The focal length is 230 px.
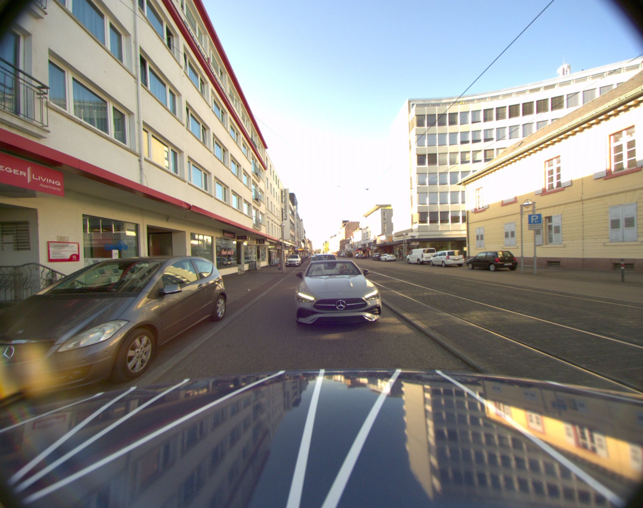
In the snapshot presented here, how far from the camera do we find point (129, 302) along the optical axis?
10.3ft

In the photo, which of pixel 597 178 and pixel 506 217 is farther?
pixel 506 217

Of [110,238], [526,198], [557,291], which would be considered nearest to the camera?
[557,291]

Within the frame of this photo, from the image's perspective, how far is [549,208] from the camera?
1600cm

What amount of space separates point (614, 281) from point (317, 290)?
1461 cm

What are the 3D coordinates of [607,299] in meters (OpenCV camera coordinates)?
(9.08, 1.36, 7.20)

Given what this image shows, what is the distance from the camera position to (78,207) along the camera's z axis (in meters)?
6.17

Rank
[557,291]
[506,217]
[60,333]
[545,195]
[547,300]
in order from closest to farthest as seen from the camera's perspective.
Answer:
[60,333], [547,300], [557,291], [545,195], [506,217]

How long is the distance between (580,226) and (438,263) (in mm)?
10459

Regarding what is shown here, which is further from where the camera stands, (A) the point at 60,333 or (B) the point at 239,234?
(B) the point at 239,234

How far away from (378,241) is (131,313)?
61657 mm

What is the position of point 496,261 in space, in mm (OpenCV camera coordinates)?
(12130, 328, 15781)

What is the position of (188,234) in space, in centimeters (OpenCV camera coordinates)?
(-682, -114, 1150)

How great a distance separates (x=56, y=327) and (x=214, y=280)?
2.96 m

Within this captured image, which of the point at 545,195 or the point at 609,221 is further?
the point at 545,195

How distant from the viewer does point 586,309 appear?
5701mm

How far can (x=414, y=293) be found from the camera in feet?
28.6

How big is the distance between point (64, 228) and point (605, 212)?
2399 centimetres

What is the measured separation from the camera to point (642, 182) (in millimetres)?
11421

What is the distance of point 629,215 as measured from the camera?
11928mm

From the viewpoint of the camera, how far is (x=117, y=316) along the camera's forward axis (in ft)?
9.54

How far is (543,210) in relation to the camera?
1643 cm

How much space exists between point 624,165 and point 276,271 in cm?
2633
